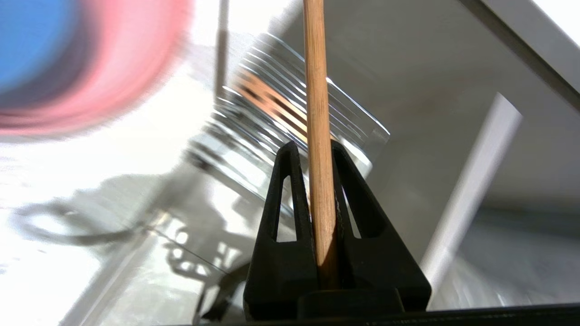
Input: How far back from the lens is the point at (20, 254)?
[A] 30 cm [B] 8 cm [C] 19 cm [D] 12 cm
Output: C
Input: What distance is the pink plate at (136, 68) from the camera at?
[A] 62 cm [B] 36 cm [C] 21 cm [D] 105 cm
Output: C
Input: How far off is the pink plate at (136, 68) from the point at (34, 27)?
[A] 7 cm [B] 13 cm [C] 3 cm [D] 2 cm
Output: A
